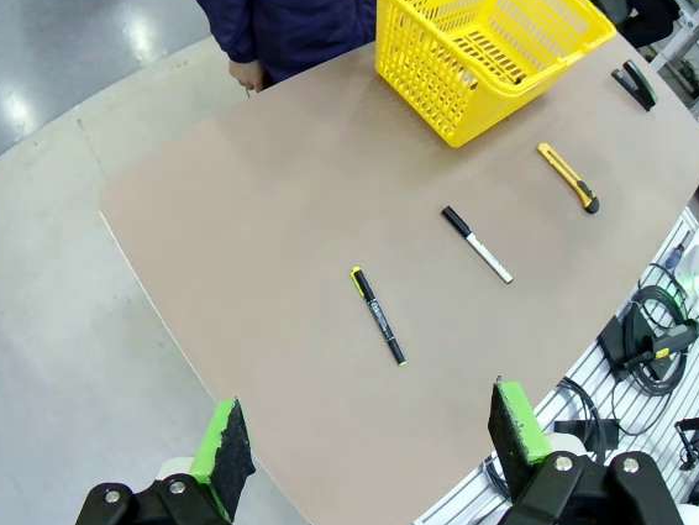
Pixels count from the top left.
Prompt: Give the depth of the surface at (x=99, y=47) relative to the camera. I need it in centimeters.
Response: About 168.4 centimeters

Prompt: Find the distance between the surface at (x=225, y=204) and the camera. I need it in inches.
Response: About 22.3 inches

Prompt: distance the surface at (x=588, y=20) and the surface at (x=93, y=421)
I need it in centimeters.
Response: About 162.7 centimeters

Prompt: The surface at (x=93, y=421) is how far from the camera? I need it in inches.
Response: About 47.1 inches

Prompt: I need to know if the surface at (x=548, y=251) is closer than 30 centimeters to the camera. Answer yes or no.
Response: No

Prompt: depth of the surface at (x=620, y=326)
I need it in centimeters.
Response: About 75.6 centimeters

